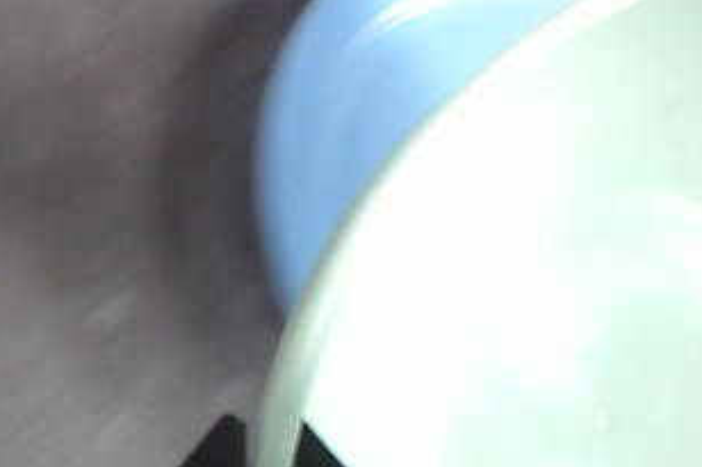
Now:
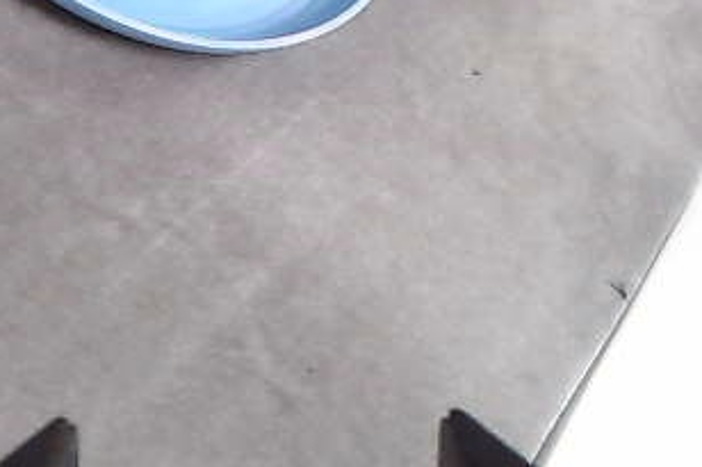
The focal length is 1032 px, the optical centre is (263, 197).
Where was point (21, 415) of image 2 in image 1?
out of view
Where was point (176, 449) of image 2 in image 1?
out of view
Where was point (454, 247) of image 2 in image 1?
out of view
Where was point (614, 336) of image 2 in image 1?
out of view
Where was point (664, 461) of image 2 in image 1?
out of view
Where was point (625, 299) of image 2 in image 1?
out of view
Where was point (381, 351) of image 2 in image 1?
out of view
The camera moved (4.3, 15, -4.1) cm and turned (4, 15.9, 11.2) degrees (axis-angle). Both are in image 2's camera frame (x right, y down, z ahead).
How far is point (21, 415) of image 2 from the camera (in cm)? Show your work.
In image 1: out of view, so can't triangulate
Estimated depth: about 28.8 cm
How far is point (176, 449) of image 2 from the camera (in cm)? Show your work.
In image 1: out of view, so can't triangulate
Estimated depth: about 30.5 cm
